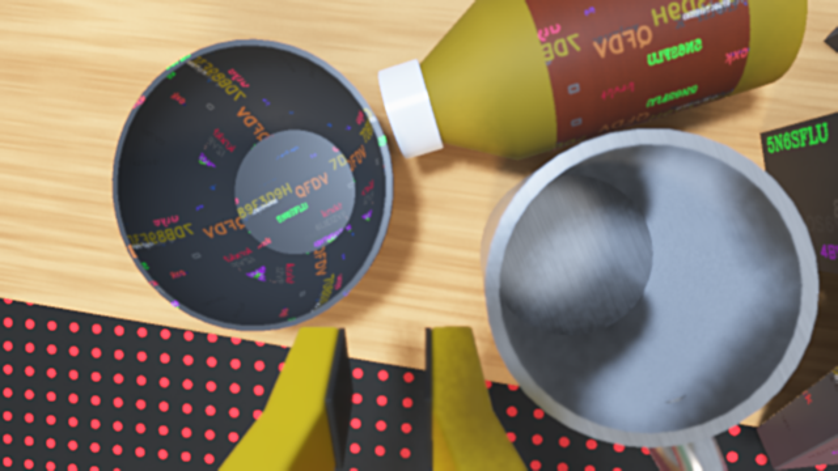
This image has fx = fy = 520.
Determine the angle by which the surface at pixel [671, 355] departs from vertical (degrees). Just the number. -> 0
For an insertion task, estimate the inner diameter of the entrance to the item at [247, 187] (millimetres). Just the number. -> 88
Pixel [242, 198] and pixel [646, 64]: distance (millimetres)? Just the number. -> 151
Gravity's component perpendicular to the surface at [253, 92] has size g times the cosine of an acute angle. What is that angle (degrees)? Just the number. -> 61
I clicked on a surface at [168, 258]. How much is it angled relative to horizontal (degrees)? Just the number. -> 74
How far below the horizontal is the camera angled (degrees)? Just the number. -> 83
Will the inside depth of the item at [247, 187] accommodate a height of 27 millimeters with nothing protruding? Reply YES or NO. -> YES.
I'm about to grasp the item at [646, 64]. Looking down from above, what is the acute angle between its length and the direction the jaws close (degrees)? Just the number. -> 16
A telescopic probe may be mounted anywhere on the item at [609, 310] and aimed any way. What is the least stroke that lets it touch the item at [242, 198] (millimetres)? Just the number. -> 30
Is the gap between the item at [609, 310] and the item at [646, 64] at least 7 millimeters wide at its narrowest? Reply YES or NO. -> NO.
